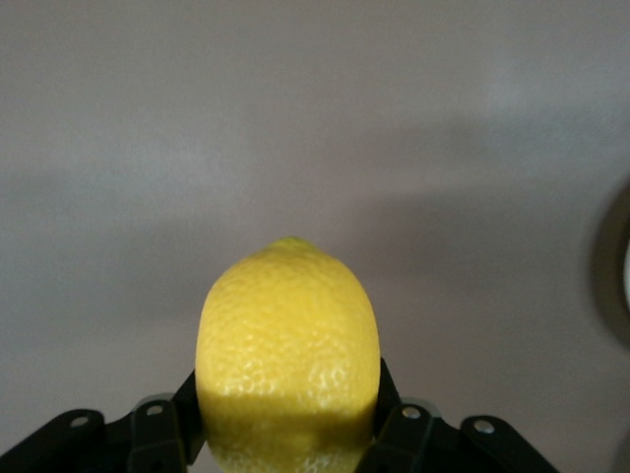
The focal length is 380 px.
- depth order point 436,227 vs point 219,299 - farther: point 436,227
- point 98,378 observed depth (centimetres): 34.7
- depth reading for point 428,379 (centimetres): 33.7
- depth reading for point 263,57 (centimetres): 28.5
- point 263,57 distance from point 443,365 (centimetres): 29.3
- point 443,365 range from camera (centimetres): 33.4
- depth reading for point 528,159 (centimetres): 29.5
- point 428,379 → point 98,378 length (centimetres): 29.9
